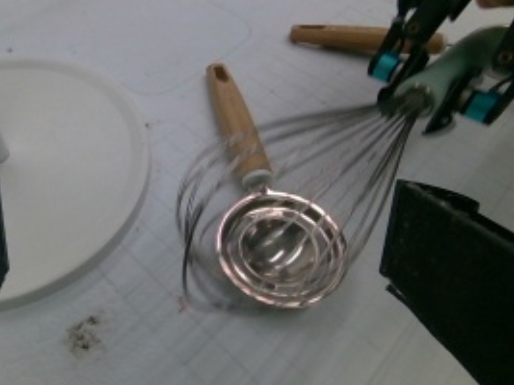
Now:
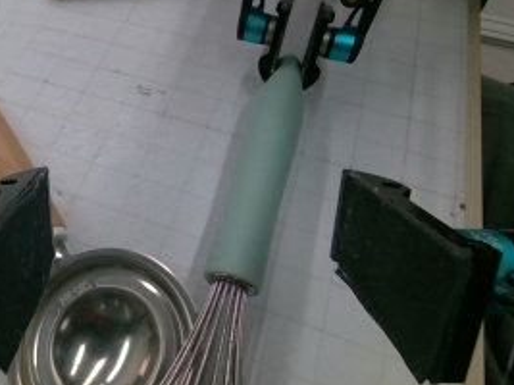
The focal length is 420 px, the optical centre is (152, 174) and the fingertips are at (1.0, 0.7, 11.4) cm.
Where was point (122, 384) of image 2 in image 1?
[298, 266]
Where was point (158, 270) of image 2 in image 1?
[330, 222]
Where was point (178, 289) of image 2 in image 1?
[339, 240]
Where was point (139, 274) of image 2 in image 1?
[315, 221]
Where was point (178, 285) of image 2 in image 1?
[340, 235]
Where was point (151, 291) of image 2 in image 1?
[320, 232]
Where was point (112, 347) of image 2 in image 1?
[291, 247]
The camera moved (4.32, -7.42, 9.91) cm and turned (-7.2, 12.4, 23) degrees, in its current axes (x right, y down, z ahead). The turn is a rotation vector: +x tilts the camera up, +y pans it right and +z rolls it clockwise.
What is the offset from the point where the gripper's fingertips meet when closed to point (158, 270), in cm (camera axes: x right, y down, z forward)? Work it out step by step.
Same point in image 1: (330, 222)
Lens distortion: small
With the camera's turn undone = (330, 222) rotated by (7.2, -12.4, -23) degrees = (227, 117)
Shift in y = 117 - 270 = -153 px
Pixels from centre = 117 - 174 = -57 px
Depth = (focal length × move down - pixels from centre × move ahead) / shift = (420 × (-7.42) - (-57) × 9.91) / (-153) = (-3116.4 - (-564.87)) / (-153) = -2551.53 / (-153) = 16.7 cm
Right of the camera = (x - centre x) × depth / focal length = (158 - 152) × 16.7 / 420 = 0.2 cm
Down from the camera = (y - centre y) × depth / focal length = (270 - 174) × 16.7 / 420 = 3.8 cm
Offset = (right, down, depth) - fingertips = (0.2, 3.8, 16.7) - (1.0, 0.7, 11.4) = (-0.8, 3.1, 5.3) cm
Between the fingers? no
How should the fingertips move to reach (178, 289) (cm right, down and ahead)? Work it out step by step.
Same point in image 1: (339, 240)
Lens distortion: small
With the camera's turn undone = (339, 240) rotated by (7.2, -12.4, -23) degrees = (240, 130)
Shift in y = 130 - 289 = -159 px
Pixels from centre = 130 - 174 = -44 px
Depth = (focal length × move down - pixels from centre × move ahead) / shift = (420 × (-7.42) - (-44) × 9.91) / (-159) = (-3116.4 - (-436.04)) / (-159) = -2680.36 / (-159) = 16.9 cm
Right of the camera = (x - centre x) × depth / focal length = (178 - 152) × 16.9 / 420 = 1.0 cm
Down from the camera = (y - centre y) × depth / focal length = (289 - 174) × 16.9 / 420 = 4.6 cm
Offset = (right, down, depth) - fingertips = (1.0, 4.6, 16.9) - (1.0, 0.7, 11.4) = (0.0, 3.9, 5.5) cm
Between the fingers? no
